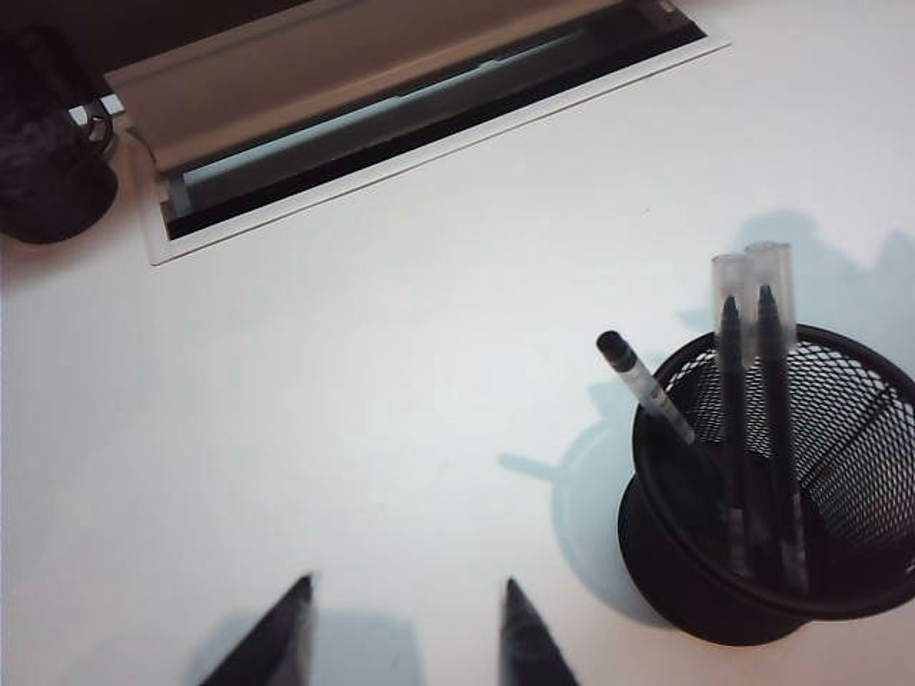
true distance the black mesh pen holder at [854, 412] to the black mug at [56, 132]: 42.7 centimetres
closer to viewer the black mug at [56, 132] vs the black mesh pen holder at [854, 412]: the black mesh pen holder
